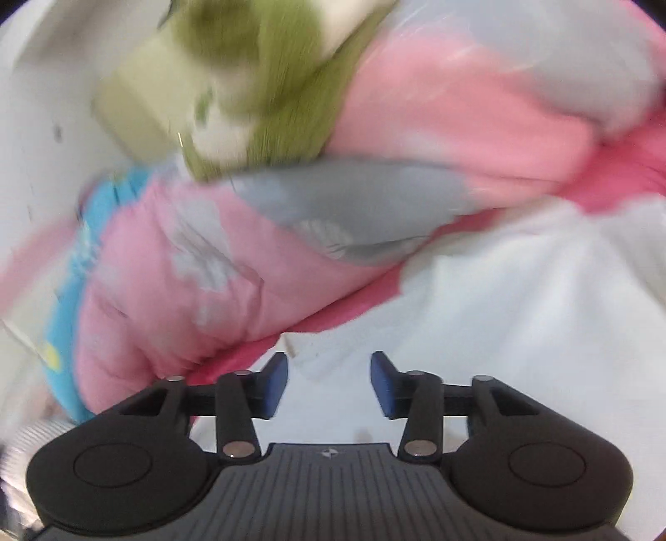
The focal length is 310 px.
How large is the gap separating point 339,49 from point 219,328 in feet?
0.966

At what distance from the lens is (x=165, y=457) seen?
0.157 ft

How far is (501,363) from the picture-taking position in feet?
0.578

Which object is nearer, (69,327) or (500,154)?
(500,154)

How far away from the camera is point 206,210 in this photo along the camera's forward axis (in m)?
0.281

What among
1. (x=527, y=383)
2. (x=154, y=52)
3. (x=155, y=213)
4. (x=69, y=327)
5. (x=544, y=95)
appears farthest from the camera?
(x=154, y=52)

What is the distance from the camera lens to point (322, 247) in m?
0.268

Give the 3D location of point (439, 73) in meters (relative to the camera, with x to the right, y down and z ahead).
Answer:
(0.082, -0.158, 0.184)

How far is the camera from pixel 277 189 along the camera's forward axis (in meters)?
0.254

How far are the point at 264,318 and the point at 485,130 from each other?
0.898 ft

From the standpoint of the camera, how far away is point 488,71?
0.173 meters

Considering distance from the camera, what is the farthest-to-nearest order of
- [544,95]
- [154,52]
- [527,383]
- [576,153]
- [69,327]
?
[154,52] → [69,327] → [576,153] → [544,95] → [527,383]

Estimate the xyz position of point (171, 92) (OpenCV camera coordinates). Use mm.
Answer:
(-951, -1151, 1434)

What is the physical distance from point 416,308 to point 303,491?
0.753 ft

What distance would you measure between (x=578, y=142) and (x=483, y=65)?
13.6 cm

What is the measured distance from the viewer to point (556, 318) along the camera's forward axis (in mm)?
168

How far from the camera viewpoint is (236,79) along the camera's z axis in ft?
0.647

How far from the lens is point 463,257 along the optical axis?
250mm

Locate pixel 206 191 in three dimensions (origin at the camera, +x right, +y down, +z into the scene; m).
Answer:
(-0.122, -0.092, 0.281)

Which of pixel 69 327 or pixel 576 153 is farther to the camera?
pixel 69 327

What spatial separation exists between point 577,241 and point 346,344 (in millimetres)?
225

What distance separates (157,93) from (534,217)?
202.0 centimetres

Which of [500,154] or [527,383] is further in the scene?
[500,154]
